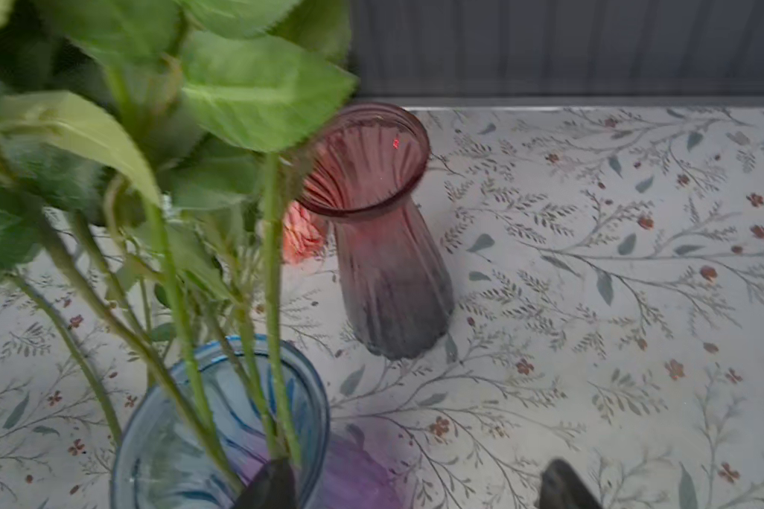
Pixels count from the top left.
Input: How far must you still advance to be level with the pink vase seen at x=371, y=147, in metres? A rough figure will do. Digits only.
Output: 0.29
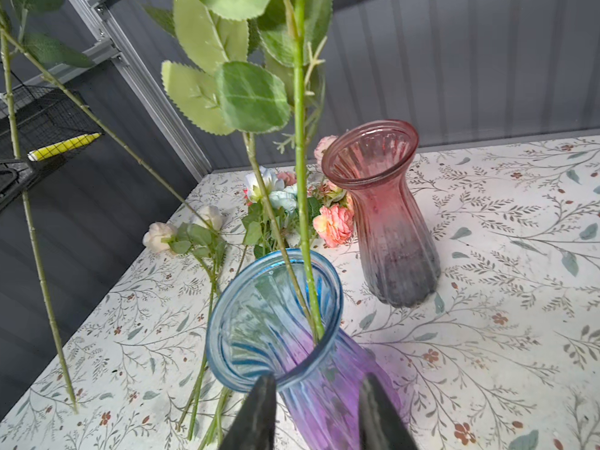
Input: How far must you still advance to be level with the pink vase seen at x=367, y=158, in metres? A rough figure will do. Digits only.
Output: 0.27
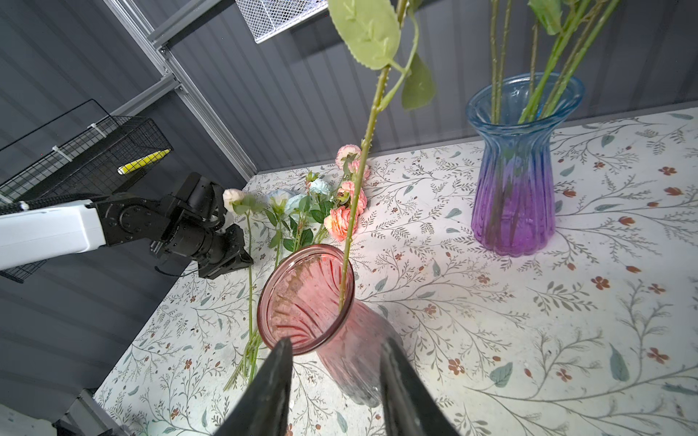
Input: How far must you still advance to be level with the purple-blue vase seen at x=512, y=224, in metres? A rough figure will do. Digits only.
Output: 0.22
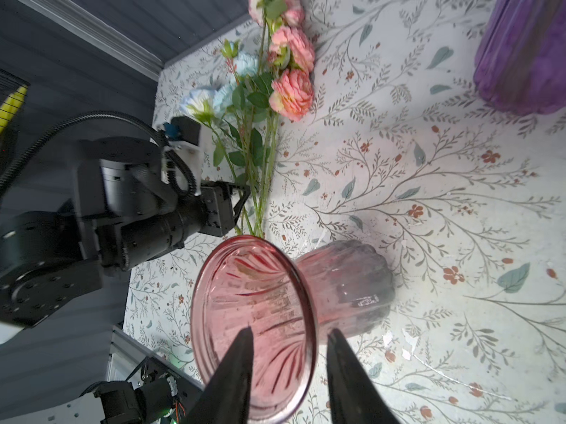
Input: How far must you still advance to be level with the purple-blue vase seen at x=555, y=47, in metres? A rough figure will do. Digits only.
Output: 0.14
